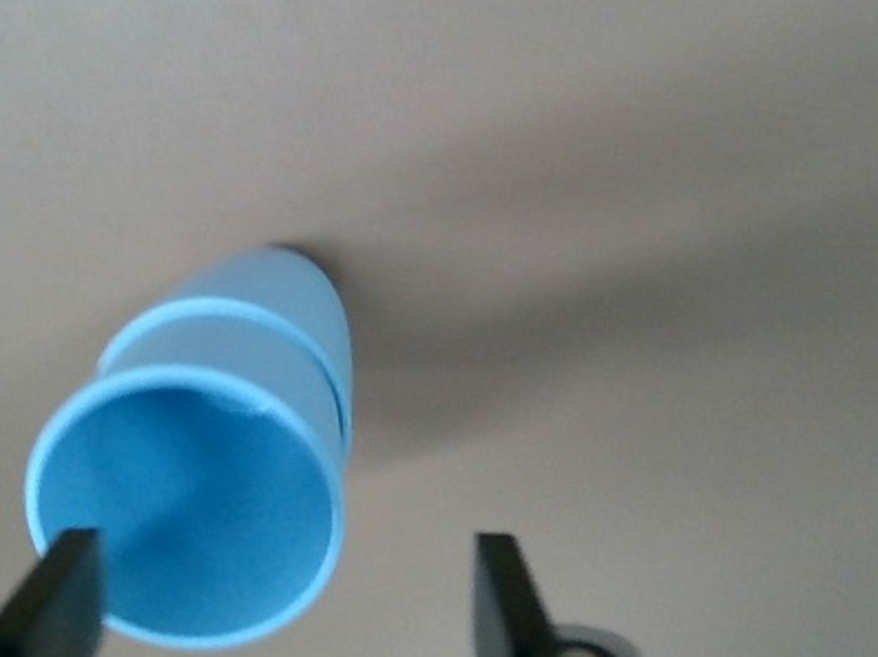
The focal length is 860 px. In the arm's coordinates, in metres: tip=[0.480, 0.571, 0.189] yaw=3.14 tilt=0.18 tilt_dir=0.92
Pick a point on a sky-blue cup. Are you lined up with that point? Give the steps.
Sky-blue cup: pixel (235, 379)
Going straight down, the gripper lands at: (320, 471)
Offset right in the picture ≈ -0.018 m
Offset up in the picture ≈ 0.025 m
Picture right, in the arm's axes = (cos(yaw), sin(yaw)) = (cos(3.14), sin(3.14)) = (-1.000, 0.002)
Picture up, in the arm's axes = (-sin(yaw), cos(yaw)) = (-0.002, -1.000)
Move = offset right * picture right + offset up * picture up = -0.018 * (-1.000, 0.002) + 0.025 * (-0.002, -1.000) = (0.018, -0.025) m
New position = tip + move = (0.480, 0.571) + (0.018, -0.025) = (0.498, 0.546) m
Length of the move = sqrt(0.018^2 + (-0.025)^2) = 0.031 m
Lined up (within 0.02 m)? 0.031 >= 0.02, so no
